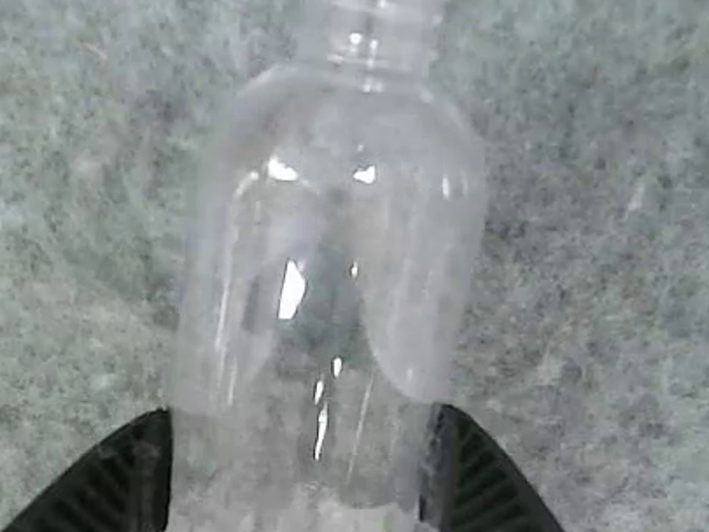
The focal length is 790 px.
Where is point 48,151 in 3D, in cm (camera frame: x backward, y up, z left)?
(-12.4, 1.8, 4.8)

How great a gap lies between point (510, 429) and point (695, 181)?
5.2 cm

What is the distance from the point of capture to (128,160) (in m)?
0.125

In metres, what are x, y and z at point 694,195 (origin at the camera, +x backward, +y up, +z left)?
(-0.133, 0.011, -0.055)

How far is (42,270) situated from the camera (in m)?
0.128

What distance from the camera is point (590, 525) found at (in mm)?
151

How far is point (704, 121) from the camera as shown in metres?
0.130

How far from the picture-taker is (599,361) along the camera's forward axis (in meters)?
0.141

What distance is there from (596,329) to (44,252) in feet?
0.309

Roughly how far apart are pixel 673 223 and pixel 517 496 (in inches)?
2.11

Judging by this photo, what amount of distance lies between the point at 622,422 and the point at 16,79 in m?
0.118

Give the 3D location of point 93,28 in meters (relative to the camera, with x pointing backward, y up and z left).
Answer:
(-0.120, 0.036, 0.039)

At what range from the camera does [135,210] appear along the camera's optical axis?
0.127 metres

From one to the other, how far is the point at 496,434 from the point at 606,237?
0.040m

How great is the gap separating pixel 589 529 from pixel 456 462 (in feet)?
0.150

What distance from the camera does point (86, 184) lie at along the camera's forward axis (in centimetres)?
12.5

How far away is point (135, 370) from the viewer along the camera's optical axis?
0.134 metres

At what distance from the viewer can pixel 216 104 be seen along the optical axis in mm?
124
